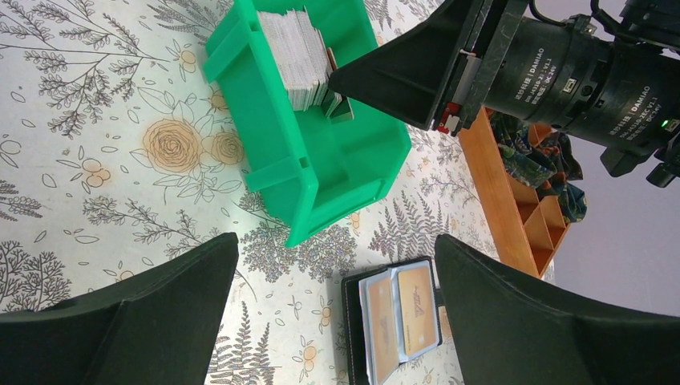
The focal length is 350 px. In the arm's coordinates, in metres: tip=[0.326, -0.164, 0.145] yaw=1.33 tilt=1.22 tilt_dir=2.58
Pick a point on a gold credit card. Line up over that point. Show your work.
Gold credit card: at (421, 337)
Spot straight below the gripper: (214, 254)
Error right in the image ≈ 0.225 m
Error up in the image ≈ -0.080 m
Image right, in the arm's axes = (cos(yaw), sin(yaw)) = (cos(1.33), sin(1.33)) = (0.238, 0.971)
Image up, in the arm's axes = (-sin(yaw), cos(yaw)) = (-0.971, 0.238)
Move = error right * image right + error up * image up = 0.225 * (0.238, 0.971) + (-0.080) * (-0.971, 0.238) = (0.131, 0.199) m
New position = tip + move = (0.326, -0.164) + (0.131, 0.199) = (0.457, 0.035) m
Length of the move = sqrt(0.131^2 + 0.199^2) = 0.238 m
Lined up before the move (within 0.02 m)? 0.238 >= 0.02, so no
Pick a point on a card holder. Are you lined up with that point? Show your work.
Card holder: at (358, 352)
Spot straight below the gripper: (214, 254)
Error right in the image ≈ 0.124 m
Error up in the image ≈ -0.081 m
Image right, in the arm's axes = (cos(yaw), sin(yaw)) = (cos(1.33), sin(1.33)) = (0.238, 0.971)
Image up, in the arm's axes = (-sin(yaw), cos(yaw)) = (-0.971, 0.238)
Move = error right * image right + error up * image up = 0.124 * (0.238, 0.971) + (-0.081) * (-0.971, 0.238) = (0.108, 0.101) m
New position = tip + move = (0.326, -0.164) + (0.108, 0.101) = (0.434, -0.063) m
Length of the move = sqrt(0.108^2 + 0.101^2) = 0.148 m
Lined up (within 0.02 m)? 0.148 >= 0.02, so no
